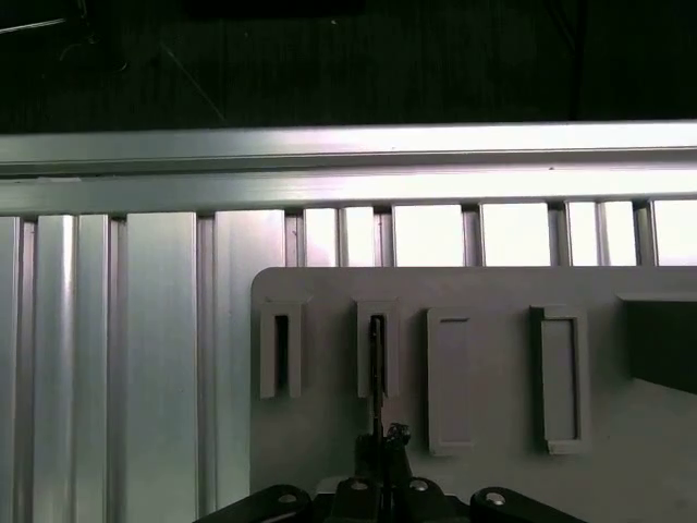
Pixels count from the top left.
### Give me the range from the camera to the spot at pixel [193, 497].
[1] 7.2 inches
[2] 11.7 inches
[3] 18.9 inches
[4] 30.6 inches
1

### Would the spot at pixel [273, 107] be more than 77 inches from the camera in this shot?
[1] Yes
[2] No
2

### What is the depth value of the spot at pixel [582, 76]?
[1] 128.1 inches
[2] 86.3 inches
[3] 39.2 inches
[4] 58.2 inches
3

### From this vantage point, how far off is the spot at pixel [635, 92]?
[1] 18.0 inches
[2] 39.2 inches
2

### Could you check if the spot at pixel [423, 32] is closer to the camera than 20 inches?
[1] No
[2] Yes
1

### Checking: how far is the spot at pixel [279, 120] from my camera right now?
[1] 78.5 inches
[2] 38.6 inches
2

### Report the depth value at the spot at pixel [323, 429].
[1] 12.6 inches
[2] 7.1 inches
2

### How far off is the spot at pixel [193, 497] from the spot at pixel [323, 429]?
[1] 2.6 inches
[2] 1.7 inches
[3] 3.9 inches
1

